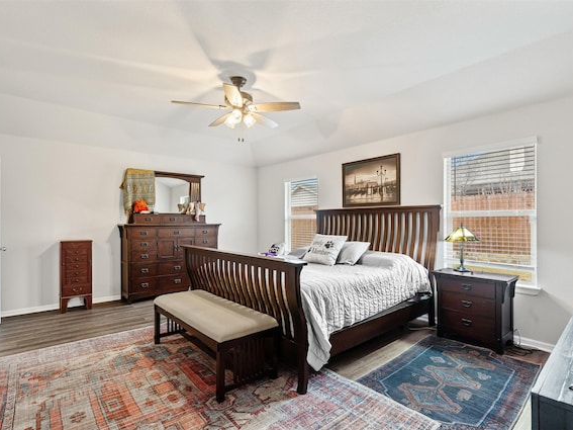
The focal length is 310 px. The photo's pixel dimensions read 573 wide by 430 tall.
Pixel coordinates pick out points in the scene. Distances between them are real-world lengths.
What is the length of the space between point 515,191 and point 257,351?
10.4 feet

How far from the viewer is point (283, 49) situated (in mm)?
2763

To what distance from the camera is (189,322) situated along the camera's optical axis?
2597mm

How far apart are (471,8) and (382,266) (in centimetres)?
252

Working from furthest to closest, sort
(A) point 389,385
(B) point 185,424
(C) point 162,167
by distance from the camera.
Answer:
(C) point 162,167
(A) point 389,385
(B) point 185,424

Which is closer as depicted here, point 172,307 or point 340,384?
point 340,384

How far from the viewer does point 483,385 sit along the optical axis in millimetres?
2391

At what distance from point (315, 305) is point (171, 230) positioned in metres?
3.61

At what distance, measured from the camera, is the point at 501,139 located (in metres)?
3.34

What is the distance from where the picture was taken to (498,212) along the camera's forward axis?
3.41 m

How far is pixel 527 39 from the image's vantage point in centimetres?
250

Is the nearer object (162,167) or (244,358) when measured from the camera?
(244,358)

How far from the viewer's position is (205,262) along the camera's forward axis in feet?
11.5

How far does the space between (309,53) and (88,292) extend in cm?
453

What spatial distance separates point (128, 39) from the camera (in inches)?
105

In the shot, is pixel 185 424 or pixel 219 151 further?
pixel 219 151

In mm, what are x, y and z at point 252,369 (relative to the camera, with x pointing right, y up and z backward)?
(-270, -1232, -2462)

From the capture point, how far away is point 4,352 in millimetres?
3185

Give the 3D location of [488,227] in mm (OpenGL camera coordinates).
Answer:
(2356, -142, -3502)

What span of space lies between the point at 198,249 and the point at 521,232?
11.8ft

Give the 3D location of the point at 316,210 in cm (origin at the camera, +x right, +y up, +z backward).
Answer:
(54, 7, -542)

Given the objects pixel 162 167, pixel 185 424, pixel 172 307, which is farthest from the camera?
pixel 162 167

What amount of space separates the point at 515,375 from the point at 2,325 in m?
5.73
